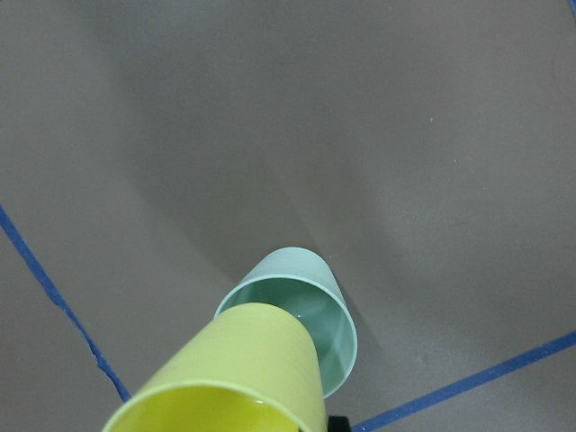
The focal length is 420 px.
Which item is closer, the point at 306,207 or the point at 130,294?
the point at 306,207

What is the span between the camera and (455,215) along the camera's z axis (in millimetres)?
283

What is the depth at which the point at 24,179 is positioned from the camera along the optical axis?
0.300 m

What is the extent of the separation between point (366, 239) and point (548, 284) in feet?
0.429

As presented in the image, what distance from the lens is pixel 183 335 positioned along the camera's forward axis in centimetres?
31.8

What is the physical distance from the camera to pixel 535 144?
0.270 m

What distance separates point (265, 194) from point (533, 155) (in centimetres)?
17.9

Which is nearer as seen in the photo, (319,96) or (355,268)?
(319,96)

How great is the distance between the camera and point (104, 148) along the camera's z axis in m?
0.291

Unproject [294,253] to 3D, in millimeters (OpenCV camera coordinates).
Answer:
(4, 26, 273)

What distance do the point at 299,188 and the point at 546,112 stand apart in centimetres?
16.7

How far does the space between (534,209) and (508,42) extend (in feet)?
0.358

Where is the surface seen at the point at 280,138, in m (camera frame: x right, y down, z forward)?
(-0.005, -0.052, 0.281)

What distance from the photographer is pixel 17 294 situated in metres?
0.321

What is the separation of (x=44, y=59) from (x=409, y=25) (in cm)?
24.3

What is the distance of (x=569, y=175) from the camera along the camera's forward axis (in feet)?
0.893

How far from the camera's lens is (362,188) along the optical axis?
0.931 feet

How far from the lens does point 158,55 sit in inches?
10.82

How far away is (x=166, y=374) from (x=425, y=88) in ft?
0.750

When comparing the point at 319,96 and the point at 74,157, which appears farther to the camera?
the point at 74,157

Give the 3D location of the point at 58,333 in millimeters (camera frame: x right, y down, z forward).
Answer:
(-181, 93, 325)
